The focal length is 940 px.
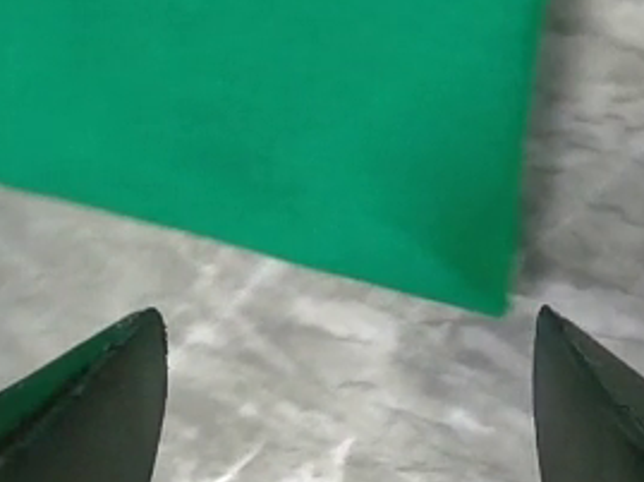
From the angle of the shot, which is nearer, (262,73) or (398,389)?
(262,73)

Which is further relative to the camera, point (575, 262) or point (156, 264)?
point (156, 264)

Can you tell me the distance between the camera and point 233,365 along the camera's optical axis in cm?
22.8

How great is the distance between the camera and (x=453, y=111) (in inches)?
6.68

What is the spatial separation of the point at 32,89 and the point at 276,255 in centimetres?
6.8

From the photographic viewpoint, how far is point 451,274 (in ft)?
0.610

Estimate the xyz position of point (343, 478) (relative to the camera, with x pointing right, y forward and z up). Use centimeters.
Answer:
(0.5, 22.6, -5.7)

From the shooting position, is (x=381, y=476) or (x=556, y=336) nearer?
(x=556, y=336)

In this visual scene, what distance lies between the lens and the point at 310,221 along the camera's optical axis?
0.195 m

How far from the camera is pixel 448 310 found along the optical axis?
193 mm

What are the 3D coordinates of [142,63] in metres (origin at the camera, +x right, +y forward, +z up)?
(-0.037, 0.198, 0.037)

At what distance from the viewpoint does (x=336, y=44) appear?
0.175 metres

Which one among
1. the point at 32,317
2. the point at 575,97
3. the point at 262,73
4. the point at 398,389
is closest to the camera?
the point at 575,97

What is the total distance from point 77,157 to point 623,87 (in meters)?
0.123

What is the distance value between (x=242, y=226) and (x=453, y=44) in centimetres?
6.4

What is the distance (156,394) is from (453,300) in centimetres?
6.9

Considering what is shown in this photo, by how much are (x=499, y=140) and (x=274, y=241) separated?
5.6cm

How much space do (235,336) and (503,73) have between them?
0.095 meters

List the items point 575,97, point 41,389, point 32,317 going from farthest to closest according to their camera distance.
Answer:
point 32,317, point 575,97, point 41,389

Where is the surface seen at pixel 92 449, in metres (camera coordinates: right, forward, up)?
(-0.027, 0.112, -0.024)

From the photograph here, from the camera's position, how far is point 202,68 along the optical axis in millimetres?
192

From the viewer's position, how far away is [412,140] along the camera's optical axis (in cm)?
17.6

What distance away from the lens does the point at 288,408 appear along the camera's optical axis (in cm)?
22.6
